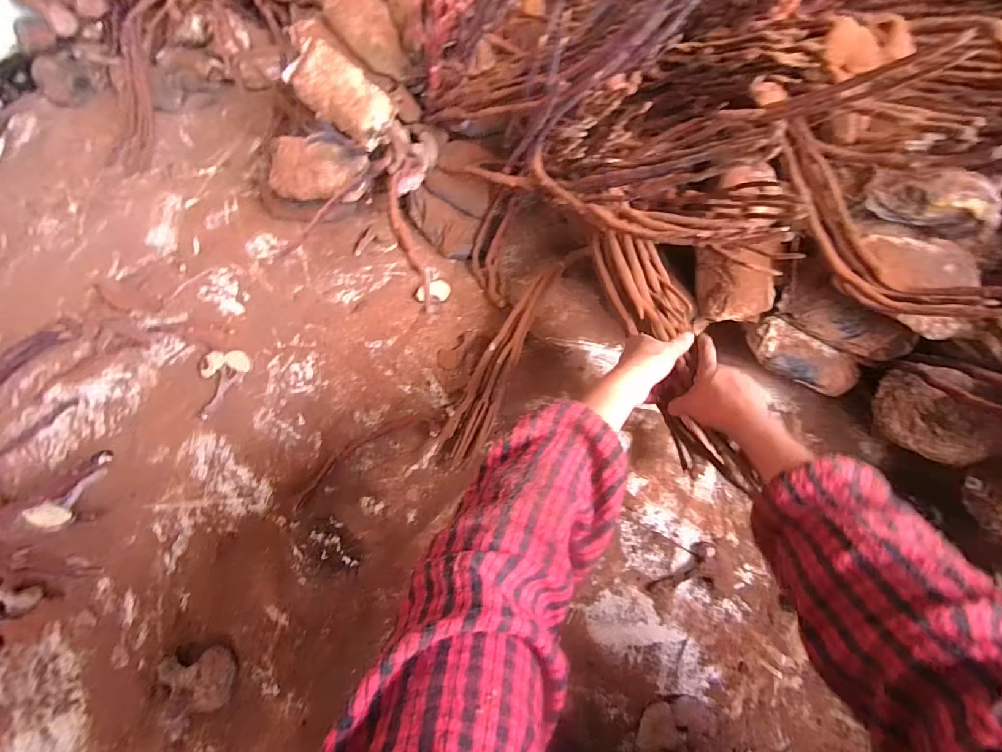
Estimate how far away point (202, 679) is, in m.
0.555
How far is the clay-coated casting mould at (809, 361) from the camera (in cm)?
65.0
